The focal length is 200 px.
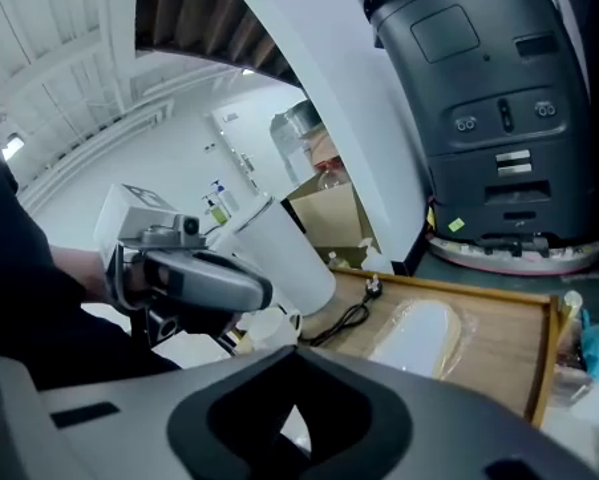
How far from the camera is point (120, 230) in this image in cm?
13.8

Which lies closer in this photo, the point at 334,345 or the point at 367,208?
the point at 334,345

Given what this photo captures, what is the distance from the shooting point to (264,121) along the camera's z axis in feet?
11.01

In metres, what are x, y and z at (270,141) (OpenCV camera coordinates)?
(-0.521, -1.768, 3.418)

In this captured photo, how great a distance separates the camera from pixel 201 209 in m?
2.88

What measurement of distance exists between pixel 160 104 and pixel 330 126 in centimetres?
290.0

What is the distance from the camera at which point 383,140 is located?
2.269 feet

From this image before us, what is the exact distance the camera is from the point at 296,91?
11.667 feet

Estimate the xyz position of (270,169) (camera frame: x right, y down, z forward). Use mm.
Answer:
(-511, -1240, 3430)

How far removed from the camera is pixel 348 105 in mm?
585

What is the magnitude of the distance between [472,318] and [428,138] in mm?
584

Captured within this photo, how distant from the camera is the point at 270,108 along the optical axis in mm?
3383

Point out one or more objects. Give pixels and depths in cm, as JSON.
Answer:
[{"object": "slippers", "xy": [419, 335], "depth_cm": 23.8}]

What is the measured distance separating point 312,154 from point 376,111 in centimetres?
71.4

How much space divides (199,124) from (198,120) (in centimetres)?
7.3

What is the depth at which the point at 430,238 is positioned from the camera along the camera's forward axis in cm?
77.9

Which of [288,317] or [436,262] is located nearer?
[288,317]

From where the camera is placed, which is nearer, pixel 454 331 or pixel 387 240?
pixel 454 331
